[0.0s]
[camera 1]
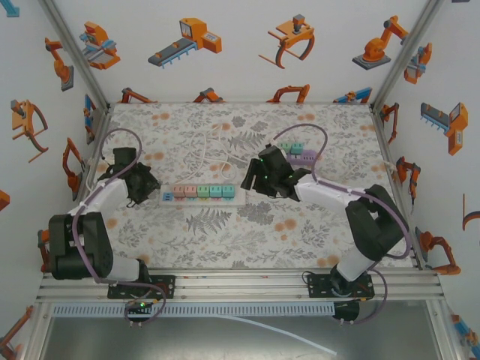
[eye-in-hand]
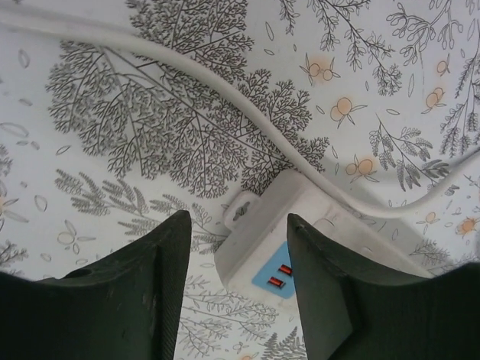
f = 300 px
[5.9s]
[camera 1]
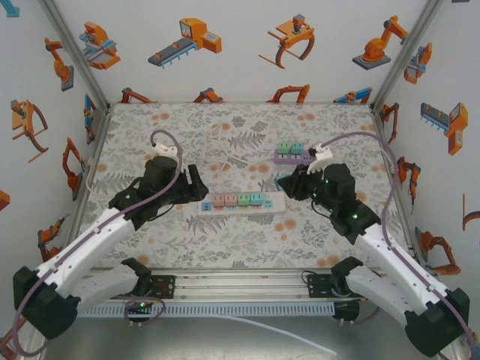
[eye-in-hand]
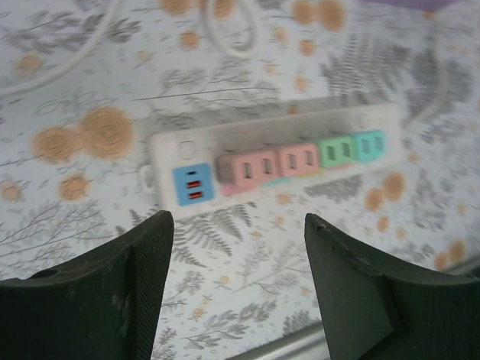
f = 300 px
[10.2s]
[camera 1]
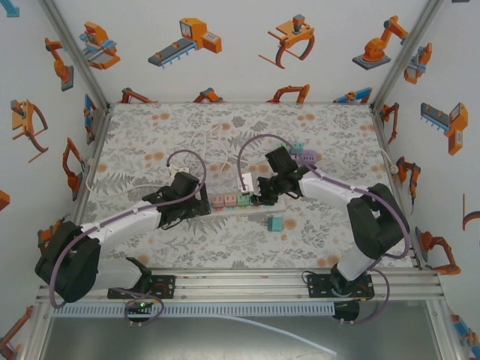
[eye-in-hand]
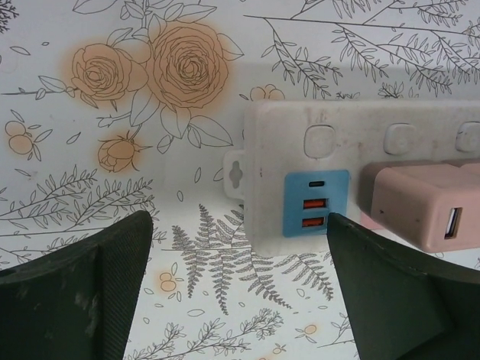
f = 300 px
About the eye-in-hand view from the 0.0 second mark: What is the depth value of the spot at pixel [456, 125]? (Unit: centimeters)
21.2 centimetres
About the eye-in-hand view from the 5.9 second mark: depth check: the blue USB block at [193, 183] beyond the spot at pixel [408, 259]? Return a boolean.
false
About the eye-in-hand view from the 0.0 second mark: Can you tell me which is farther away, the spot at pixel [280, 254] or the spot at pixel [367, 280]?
the spot at pixel [280, 254]
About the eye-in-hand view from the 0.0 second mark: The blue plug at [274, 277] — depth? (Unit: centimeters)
17.7 centimetres
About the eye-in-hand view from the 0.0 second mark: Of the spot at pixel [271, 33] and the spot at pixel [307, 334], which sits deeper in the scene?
the spot at pixel [271, 33]
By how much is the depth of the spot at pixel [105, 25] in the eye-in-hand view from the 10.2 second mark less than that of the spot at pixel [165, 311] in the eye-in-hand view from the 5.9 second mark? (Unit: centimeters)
15.8 centimetres
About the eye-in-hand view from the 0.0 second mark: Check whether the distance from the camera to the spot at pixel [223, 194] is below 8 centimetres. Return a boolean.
false
